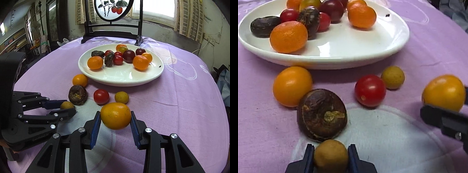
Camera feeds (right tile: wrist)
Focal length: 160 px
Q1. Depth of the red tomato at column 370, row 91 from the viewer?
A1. about 139 mm

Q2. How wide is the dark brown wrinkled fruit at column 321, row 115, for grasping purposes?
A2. about 40 mm

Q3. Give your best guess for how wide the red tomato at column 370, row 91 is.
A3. about 29 mm

